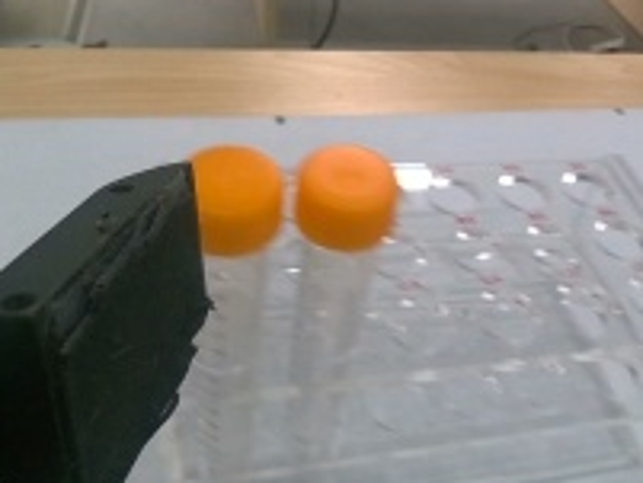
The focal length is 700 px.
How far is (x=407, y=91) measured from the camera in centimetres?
42.3

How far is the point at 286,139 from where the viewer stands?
1.130 feet

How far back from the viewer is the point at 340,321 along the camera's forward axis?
172 mm

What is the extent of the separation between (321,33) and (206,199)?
5.577ft

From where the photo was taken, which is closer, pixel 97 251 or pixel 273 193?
pixel 97 251

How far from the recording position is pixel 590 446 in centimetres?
23.2

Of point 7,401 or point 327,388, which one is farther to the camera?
point 327,388

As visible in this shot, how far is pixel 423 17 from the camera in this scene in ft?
6.318

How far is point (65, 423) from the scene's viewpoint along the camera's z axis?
0.227 ft

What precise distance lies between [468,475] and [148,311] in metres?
0.170

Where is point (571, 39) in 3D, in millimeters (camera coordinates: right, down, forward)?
(726, -587, 1915)

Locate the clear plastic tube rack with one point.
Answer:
(459, 334)

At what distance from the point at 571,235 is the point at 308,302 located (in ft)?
0.294

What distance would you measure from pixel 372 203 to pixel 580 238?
99 mm

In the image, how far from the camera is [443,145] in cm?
35.1

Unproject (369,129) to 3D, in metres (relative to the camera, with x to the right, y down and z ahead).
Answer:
(0.025, -0.058, 0.356)

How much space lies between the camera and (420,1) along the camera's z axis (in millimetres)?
1994

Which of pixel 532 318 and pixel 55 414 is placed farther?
pixel 532 318
